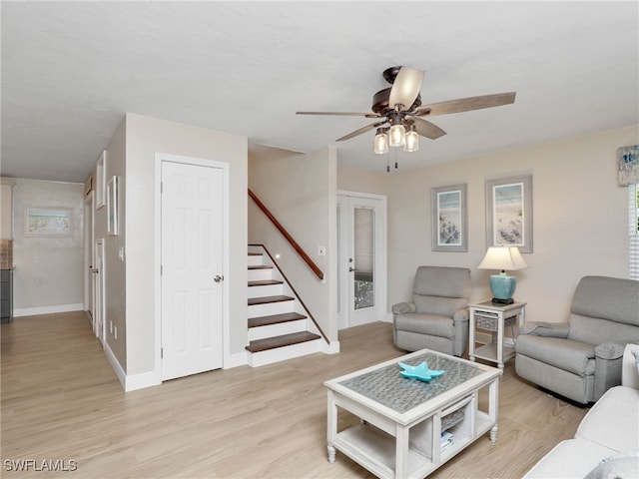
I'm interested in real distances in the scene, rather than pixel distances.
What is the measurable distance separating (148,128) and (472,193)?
3.83 meters

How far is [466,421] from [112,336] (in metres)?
3.44

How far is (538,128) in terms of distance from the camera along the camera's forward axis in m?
3.36

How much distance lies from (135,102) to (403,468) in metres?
3.07

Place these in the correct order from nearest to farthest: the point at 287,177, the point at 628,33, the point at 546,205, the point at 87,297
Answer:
1. the point at 628,33
2. the point at 546,205
3. the point at 287,177
4. the point at 87,297

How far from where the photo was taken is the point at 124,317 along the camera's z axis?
309 centimetres

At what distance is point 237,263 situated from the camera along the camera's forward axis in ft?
12.0

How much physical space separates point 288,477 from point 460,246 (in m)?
3.64

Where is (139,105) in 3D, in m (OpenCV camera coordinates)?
(-1.45, -1.08, 2.79)

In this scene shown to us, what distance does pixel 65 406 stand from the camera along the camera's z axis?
9.05 feet

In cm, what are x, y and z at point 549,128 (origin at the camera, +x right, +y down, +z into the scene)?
(222, -108, 335)

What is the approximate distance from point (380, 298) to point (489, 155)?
2678 mm

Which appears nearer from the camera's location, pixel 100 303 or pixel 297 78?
pixel 297 78

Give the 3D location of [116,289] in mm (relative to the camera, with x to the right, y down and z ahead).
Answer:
(-2005, 498, 3420)

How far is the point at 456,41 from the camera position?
190 cm

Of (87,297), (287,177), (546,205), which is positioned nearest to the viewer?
(546,205)

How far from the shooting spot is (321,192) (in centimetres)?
420

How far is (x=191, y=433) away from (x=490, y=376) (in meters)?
2.03

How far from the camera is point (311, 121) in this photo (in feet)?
10.5

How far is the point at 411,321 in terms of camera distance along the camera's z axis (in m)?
3.95

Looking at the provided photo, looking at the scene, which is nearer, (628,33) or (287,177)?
(628,33)

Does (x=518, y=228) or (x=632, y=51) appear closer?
(x=632, y=51)

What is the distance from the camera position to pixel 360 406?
188 centimetres
